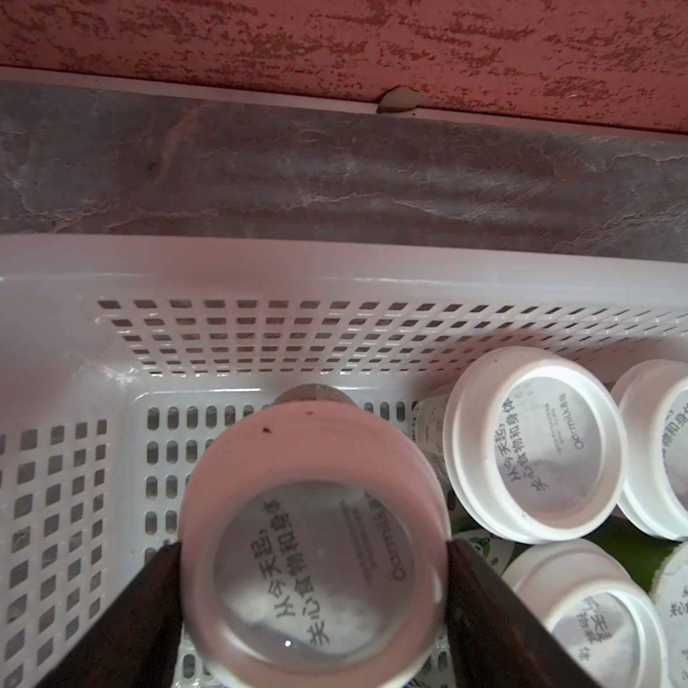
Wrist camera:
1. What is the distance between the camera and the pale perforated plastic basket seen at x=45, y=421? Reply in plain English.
It's roughly 0.140 m from the lens.
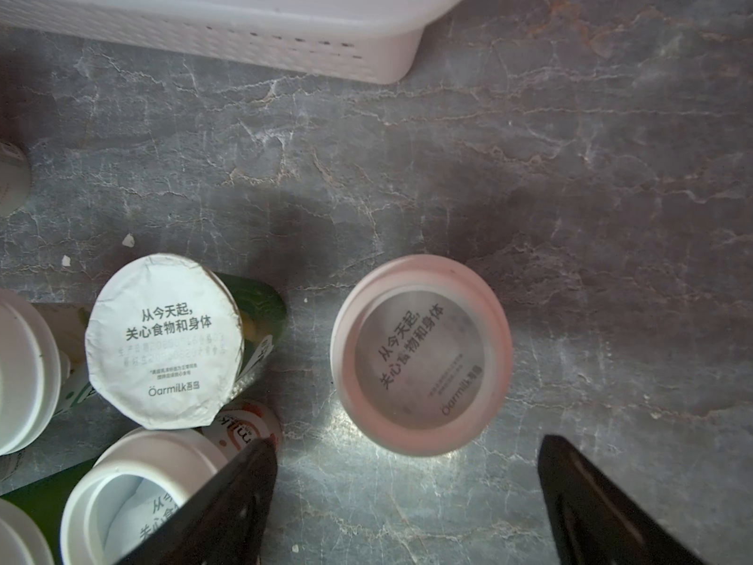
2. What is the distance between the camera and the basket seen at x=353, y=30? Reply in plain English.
It's roughly 0.090 m from the lens.
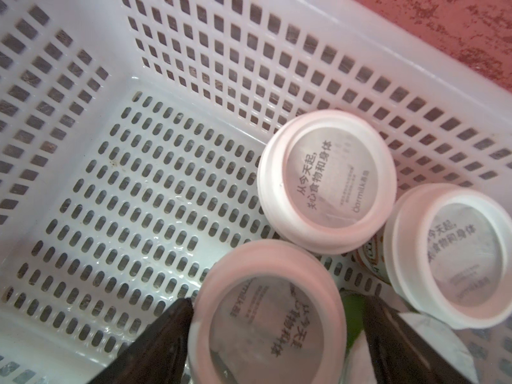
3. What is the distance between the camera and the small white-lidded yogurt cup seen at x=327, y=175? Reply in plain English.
It's roughly 0.117 m from the lens.
